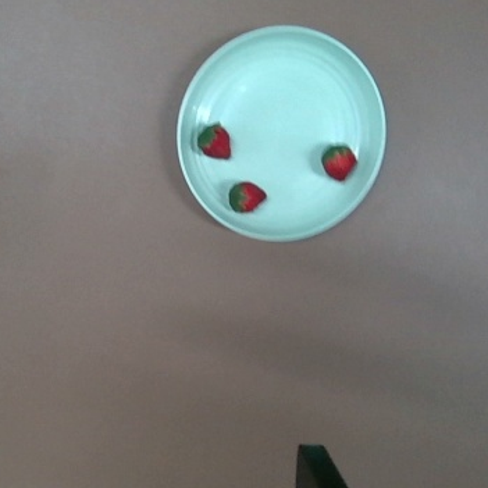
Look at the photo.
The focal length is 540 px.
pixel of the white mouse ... not visible
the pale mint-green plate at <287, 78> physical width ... 19.9cm
